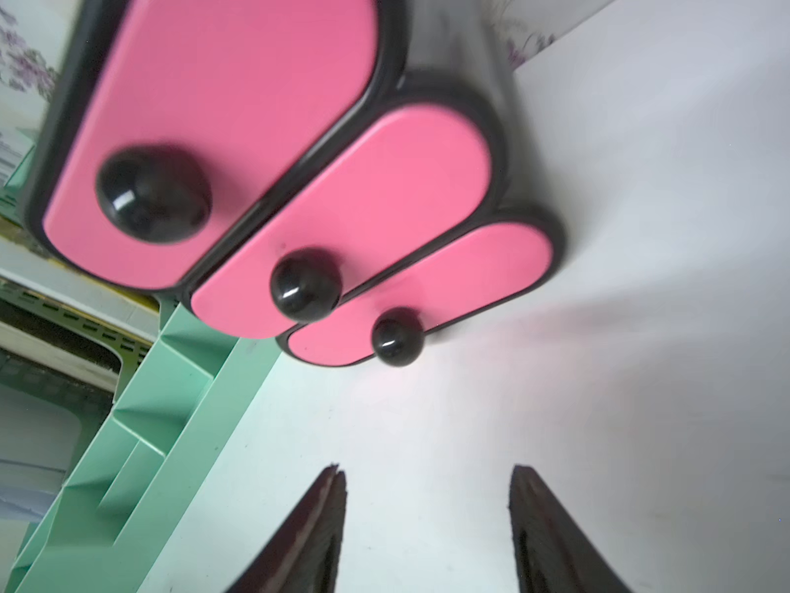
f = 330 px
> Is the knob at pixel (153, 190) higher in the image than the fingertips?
Yes.
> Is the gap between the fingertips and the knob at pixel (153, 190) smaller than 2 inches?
No.
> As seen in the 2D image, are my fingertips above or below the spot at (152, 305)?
Below.
